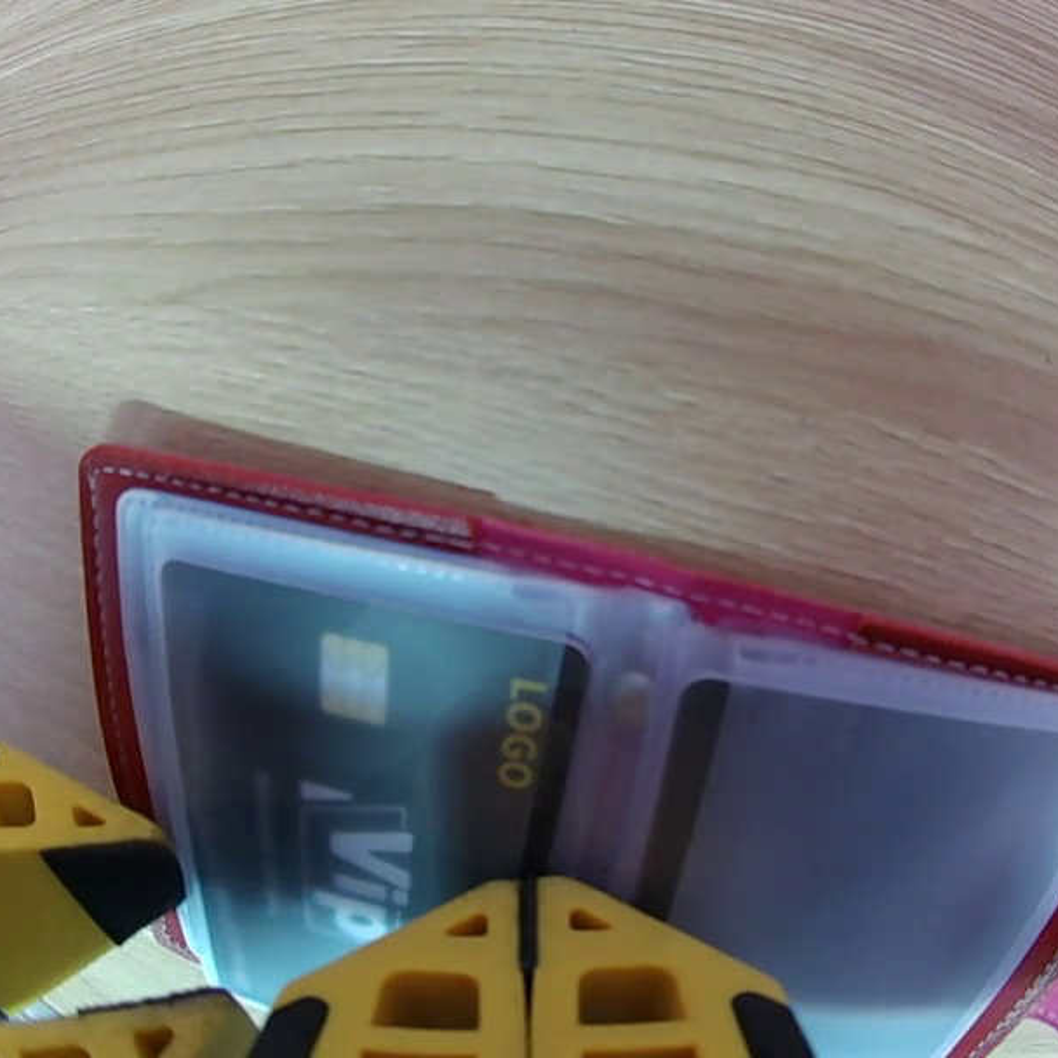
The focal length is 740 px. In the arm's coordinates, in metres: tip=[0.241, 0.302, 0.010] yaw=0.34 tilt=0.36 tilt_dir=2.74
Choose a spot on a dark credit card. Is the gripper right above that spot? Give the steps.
Dark credit card: pixel (373, 750)
Where the gripper would land: (544, 893)
Error right in the image ≈ -0.020 m
Error up in the image ≈ 0.023 m
Image right, in the arm's axes = (cos(yaw), sin(yaw)) = (cos(0.34), sin(0.34)) = (0.943, 0.333)
Image up, in the arm's axes = (-sin(yaw), cos(yaw)) = (-0.333, 0.943)
Move = error right * image right + error up * image up = -0.020 * (0.943, 0.333) + 0.023 * (-0.333, 0.943) = (-0.027, 0.015) m
Target = tip + move = (0.241, 0.302) + (-0.027, 0.015) = (0.214, 0.317) m
Distance to move = sqrt((-0.027)^2 + 0.015^2) = 0.031 m
Lined up (within 0.02 m)? 0.031 >= 0.02, so no
